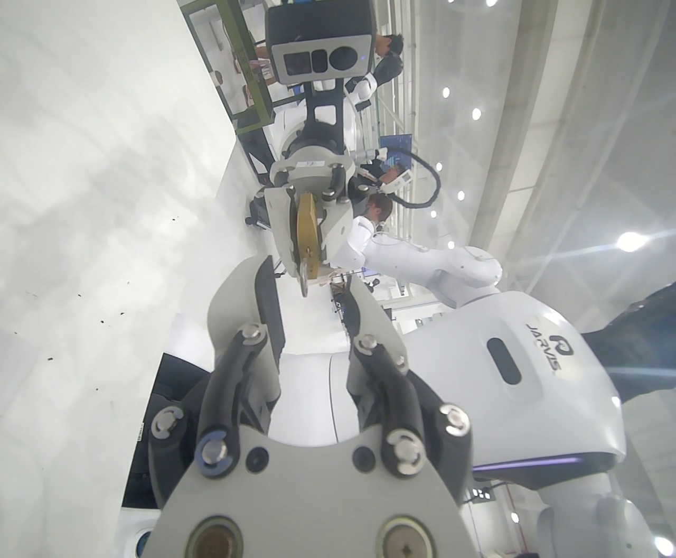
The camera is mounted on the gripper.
**Question:** Tell me the distance between the gold brass padlock @ (x=307, y=232) and the spot at pixel (x=529, y=258). Use a full sentence.
**Answer:** The spot at pixel (x=529, y=258) lies at a distance from the gold brass padlock @ (x=307, y=232) of about 5.80 m.

**Question:** Tell me the distance between the spot at pixel (x=514, y=460) and the spot at pixel (x=485, y=301). Use a full sentence.
**Answer:** The spot at pixel (x=485, y=301) lies at a distance from the spot at pixel (x=514, y=460) of about 0.23 m.

**Question:** Tell me the distance between the spot at pixel (x=81, y=361) and the spot at pixel (x=548, y=165). Use a full sentence.
**Answer:** The spot at pixel (x=548, y=165) lies at a distance from the spot at pixel (x=81, y=361) of about 5.44 m.

